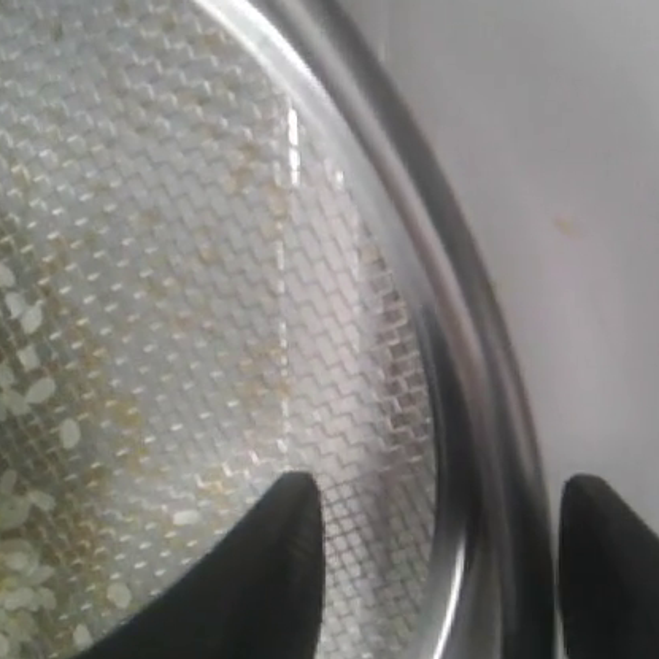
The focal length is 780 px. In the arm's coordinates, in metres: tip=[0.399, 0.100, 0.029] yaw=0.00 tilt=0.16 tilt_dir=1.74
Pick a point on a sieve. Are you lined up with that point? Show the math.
Sieve: pixel (215, 285)
Where the gripper would land: (438, 557)
Error right in the image ≈ -0.035 m
Error up in the image ≈ 0.040 m
Image right, in the arm's axes = (cos(yaw), sin(yaw)) = (cos(0.00), sin(0.00)) = (1.000, 0.000)
Image up, in the arm's axes = (-sin(yaw), cos(yaw)) = (0.000, 1.000)
Move = error right × image right + error up × image up = -0.035 × (1.000, 0.000) + 0.040 × (0.000, 1.000) = (-0.035, 0.040) m
Target = tip + move = (0.399, 0.100) + (-0.035, 0.040) = (0.364, 0.140) m
Length of the move = √((-0.035)² + 0.040²) = 0.053 m
Lined up (within 0.02 m)? 0.053 ≥ 0.02, so no
